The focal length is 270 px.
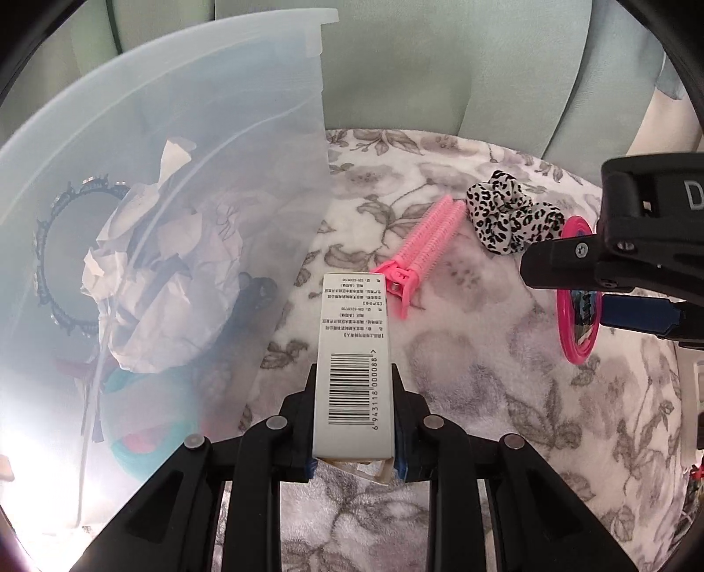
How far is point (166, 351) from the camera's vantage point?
3.90 inches

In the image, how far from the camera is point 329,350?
0.089m

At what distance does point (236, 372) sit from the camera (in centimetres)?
13.3

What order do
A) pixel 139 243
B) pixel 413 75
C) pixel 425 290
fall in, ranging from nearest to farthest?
pixel 139 243
pixel 425 290
pixel 413 75

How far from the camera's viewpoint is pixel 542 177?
0.754 feet

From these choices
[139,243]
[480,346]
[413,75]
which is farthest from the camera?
[413,75]

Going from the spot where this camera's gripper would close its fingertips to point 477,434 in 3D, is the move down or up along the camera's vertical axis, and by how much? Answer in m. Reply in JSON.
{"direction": "down", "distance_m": 0.038}

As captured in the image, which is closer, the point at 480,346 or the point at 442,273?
the point at 480,346

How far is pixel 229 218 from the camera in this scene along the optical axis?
112 millimetres

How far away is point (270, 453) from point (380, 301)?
0.212 feet

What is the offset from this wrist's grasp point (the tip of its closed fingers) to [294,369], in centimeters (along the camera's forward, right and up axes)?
(2.4, -3.3, -0.6)

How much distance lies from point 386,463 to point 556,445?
0.122 meters

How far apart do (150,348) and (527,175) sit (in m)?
0.356

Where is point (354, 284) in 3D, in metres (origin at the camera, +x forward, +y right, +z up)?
(0.103, 0.001, 0.006)

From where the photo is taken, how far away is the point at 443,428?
7.4cm

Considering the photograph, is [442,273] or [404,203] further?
[404,203]

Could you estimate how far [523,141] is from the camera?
218 millimetres

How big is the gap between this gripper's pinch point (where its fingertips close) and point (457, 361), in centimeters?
6.4

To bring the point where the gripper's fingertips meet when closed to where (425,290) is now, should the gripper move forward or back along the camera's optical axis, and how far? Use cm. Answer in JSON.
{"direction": "forward", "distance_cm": 4.1}

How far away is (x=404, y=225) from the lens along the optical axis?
0.663 ft

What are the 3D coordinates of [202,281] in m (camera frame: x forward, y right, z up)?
(0.107, -0.066, 0.009)

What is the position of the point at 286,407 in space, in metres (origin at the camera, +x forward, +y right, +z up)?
(0.088, -0.022, -0.037)

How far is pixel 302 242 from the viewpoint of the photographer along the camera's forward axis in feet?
0.610

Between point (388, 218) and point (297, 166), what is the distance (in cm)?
8.8

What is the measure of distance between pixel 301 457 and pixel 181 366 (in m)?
0.073

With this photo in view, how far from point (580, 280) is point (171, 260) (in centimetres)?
15.5

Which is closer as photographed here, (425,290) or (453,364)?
(453,364)
